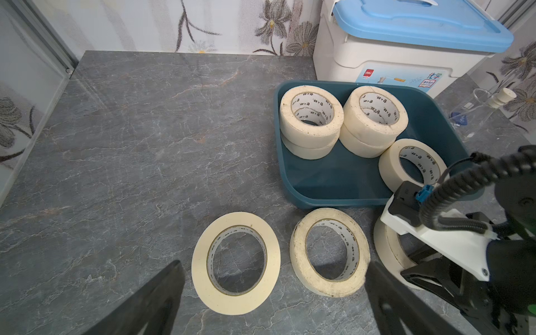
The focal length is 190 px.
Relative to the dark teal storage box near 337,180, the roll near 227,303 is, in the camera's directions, 7 inches left, 5 inches down and 5 inches back.
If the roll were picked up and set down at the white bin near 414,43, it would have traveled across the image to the right.
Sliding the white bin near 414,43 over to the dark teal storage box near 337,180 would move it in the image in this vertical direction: down.
